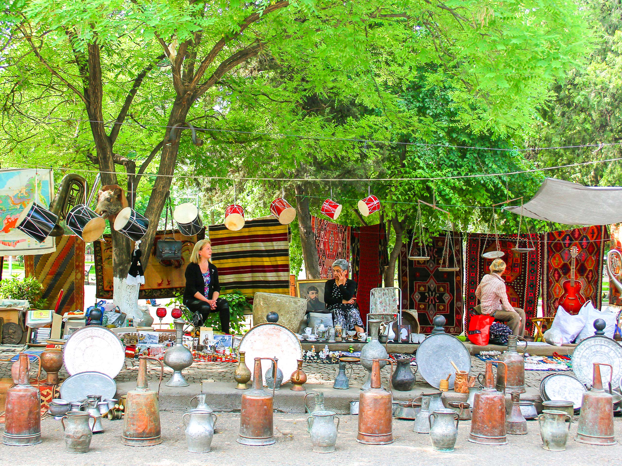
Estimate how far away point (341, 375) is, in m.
5.992
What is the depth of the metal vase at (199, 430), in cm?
431.6
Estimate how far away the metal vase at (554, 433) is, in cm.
457.4
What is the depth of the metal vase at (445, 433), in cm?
444.9
